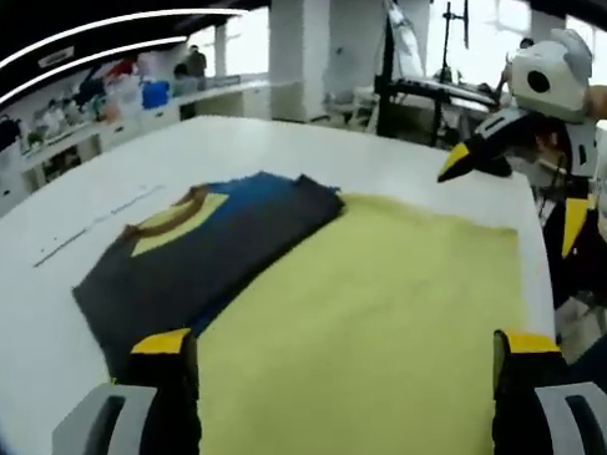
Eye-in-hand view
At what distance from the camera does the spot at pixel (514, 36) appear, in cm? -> Approximately 221.5 centimetres.
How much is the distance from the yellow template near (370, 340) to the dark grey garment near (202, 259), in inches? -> The distance is about 6.7 inches.
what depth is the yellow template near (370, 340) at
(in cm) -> Maybe 16.8 centimetres.
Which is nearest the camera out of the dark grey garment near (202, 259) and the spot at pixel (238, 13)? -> Looks like the dark grey garment near (202, 259).
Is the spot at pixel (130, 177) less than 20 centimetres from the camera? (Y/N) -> N
